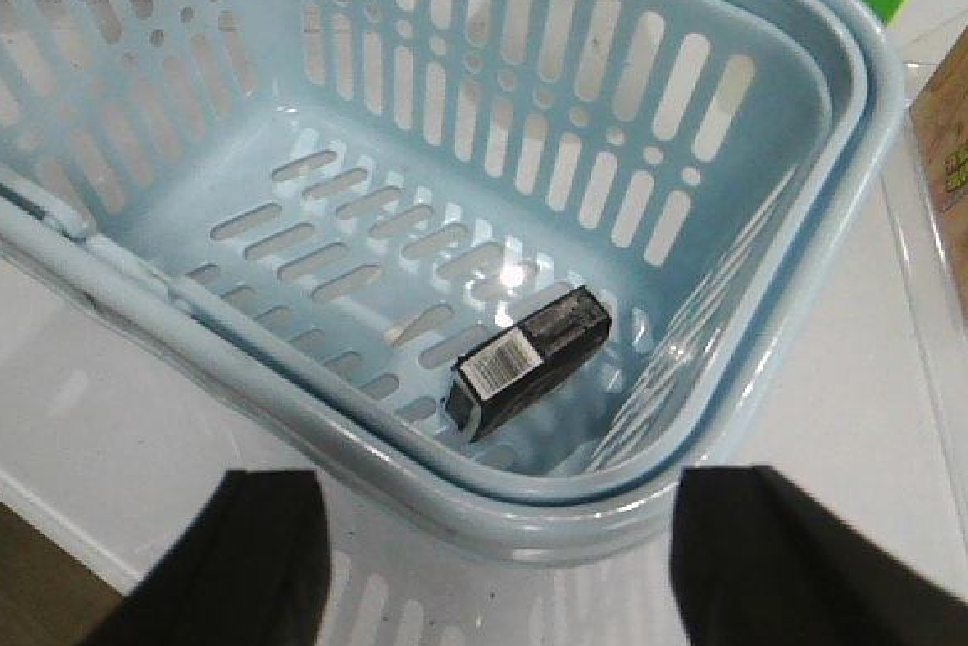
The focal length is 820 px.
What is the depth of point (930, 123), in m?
0.477
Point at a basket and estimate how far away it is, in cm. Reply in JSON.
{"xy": [316, 151], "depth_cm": 45.9}
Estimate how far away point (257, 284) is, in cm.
41.3
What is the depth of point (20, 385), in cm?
38.7
